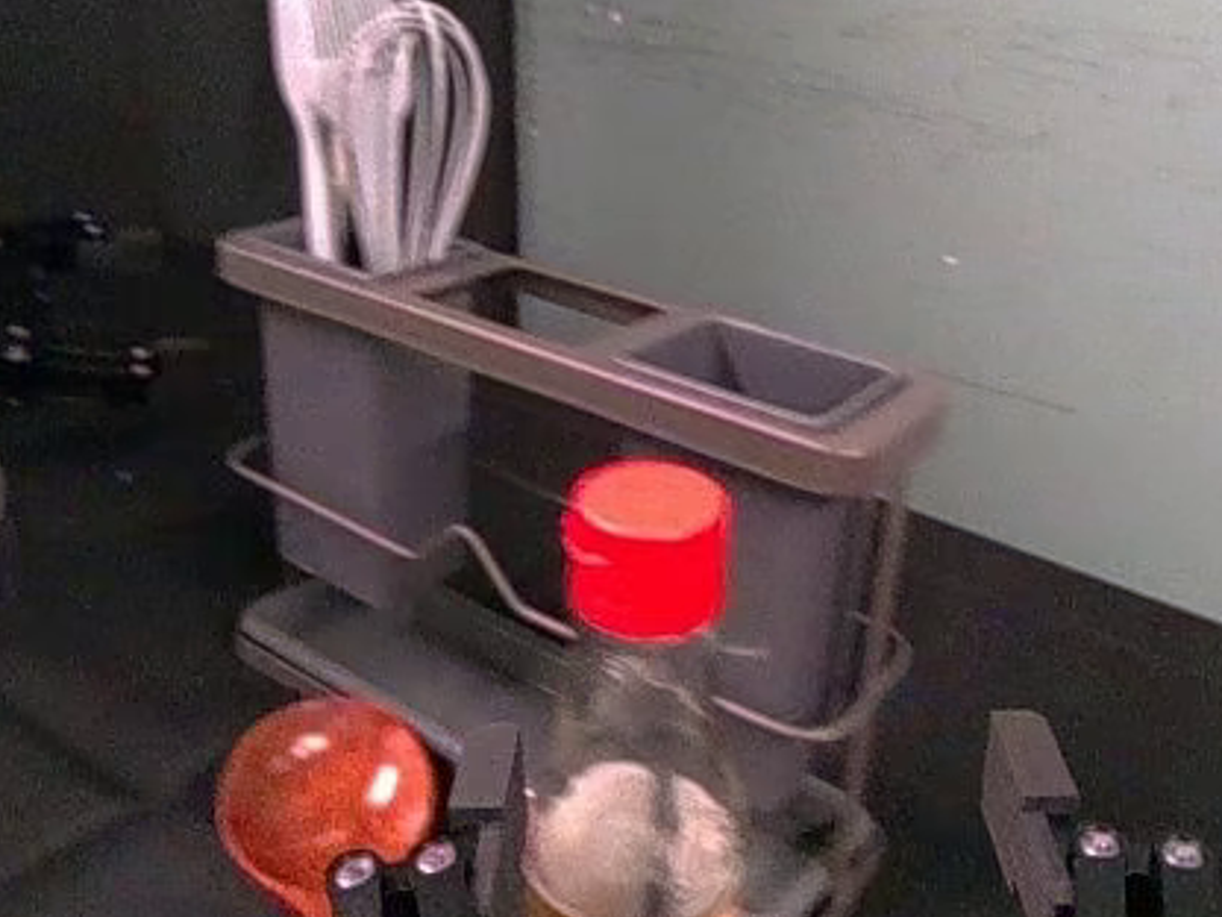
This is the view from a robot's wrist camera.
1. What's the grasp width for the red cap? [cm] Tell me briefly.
Best guess: 2.9 centimetres.
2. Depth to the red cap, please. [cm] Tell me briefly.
The red cap sits about 20.6 centimetres away.
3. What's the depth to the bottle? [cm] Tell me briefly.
The bottle sits about 19.9 centimetres away.
